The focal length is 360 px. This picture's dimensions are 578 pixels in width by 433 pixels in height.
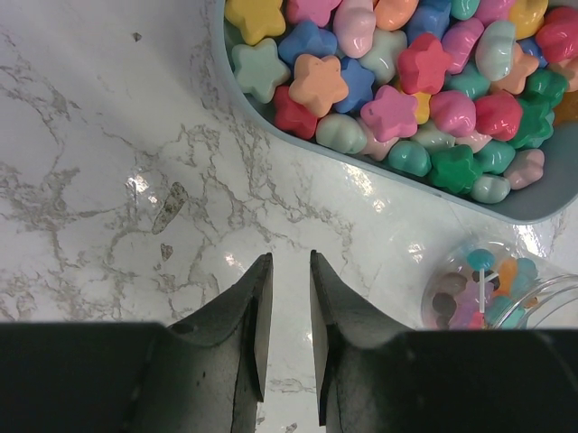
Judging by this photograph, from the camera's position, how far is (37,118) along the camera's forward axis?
0.450 feet

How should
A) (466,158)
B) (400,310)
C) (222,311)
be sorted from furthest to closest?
(400,310), (466,158), (222,311)

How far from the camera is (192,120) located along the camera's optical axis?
0.504ft

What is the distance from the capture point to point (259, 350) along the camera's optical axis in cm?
10.7

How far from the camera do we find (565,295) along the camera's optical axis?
0.582 ft

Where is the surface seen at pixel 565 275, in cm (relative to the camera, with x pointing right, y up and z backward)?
(13.9, -3.0, -17.9)

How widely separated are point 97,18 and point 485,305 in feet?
0.75

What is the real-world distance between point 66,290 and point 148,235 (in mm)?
45

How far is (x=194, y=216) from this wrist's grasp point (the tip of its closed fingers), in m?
0.05

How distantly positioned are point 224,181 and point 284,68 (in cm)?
5.8

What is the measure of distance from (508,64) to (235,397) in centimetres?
16.8

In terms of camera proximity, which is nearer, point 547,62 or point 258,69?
point 258,69

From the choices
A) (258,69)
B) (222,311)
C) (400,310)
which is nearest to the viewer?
(222,311)

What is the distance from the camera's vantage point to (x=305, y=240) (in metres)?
0.19

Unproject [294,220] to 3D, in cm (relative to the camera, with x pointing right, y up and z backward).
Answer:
(0.0, -0.1, -18.3)

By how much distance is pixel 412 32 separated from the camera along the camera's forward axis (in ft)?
0.48

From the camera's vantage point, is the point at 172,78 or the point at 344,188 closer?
the point at 172,78

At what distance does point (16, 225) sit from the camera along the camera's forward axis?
0.483 feet

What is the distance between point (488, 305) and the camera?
0.646ft

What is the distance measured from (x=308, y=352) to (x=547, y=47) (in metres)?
0.20

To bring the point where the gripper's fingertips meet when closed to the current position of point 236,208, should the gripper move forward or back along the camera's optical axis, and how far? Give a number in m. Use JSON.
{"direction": "forward", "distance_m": 0.023}

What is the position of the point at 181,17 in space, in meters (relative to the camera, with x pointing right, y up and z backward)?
(-0.045, 0.080, -0.140)

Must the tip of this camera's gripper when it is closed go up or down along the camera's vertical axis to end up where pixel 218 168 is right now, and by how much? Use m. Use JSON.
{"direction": "up", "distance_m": 0.041}

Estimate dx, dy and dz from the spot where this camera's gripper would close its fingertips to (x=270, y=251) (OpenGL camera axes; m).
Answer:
(-0.011, 0.001, -0.035)

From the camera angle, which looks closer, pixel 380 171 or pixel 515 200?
pixel 380 171

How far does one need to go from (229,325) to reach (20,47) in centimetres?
13.3

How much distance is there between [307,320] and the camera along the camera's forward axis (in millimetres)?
206
